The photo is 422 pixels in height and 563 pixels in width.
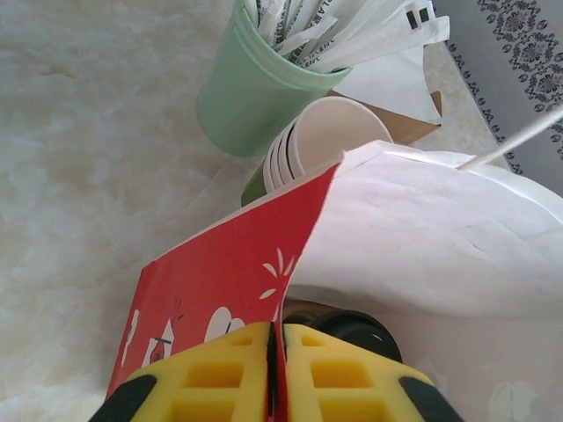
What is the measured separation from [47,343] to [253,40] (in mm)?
283

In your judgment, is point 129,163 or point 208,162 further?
point 208,162

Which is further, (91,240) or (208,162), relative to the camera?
(208,162)

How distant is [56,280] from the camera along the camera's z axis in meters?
0.286

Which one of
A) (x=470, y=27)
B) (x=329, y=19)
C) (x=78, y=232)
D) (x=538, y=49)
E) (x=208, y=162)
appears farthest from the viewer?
(x=470, y=27)

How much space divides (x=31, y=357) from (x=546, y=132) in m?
0.789

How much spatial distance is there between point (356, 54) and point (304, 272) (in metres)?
0.153

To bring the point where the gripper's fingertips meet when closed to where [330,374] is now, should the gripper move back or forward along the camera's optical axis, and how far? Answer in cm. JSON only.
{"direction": "back", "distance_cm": 2.1}

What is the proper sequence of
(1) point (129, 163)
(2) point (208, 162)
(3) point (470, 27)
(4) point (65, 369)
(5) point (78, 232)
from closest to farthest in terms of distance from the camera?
1. (4) point (65, 369)
2. (5) point (78, 232)
3. (1) point (129, 163)
4. (2) point (208, 162)
5. (3) point (470, 27)

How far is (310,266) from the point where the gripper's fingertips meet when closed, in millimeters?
131

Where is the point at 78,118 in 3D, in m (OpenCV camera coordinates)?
(-0.186, -0.091, 0.324)

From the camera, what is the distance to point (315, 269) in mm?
227

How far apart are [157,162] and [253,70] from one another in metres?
0.143

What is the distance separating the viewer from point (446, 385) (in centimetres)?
23.9

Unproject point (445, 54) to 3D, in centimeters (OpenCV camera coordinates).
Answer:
(29.6, -27.7, 59.6)

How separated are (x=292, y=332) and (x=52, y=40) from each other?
1.265ft

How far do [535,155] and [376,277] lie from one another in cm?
59.2

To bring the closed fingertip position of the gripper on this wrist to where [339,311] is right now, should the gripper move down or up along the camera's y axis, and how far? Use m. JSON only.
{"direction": "down", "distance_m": 0.035}

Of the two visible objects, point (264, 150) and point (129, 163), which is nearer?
point (129, 163)

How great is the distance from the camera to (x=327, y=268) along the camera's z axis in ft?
0.736

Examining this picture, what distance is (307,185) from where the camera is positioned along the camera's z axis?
4.16 inches

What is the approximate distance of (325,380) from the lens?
7.3 cm

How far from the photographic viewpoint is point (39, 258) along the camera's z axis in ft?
0.935

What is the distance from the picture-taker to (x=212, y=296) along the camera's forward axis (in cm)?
13.7

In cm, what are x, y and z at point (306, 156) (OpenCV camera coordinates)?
(2.7, -5.0, 29.9)

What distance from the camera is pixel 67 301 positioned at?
11.26 inches

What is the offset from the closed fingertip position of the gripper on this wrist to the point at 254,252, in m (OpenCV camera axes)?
(-0.008, -0.021, 0.026)
